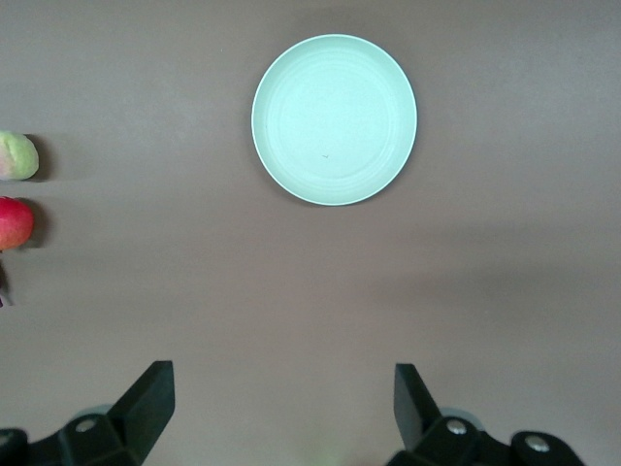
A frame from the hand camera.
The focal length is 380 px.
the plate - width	22.9 cm
